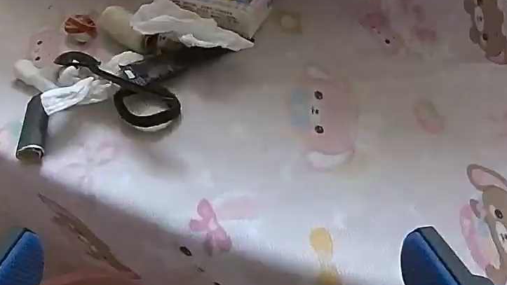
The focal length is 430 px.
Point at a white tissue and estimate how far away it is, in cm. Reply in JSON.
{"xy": [159, 17], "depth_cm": 27.5}
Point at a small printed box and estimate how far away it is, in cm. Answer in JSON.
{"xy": [237, 1], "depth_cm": 30.4}
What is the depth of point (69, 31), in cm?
31.5
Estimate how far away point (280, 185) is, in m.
0.222
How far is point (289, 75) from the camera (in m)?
0.288
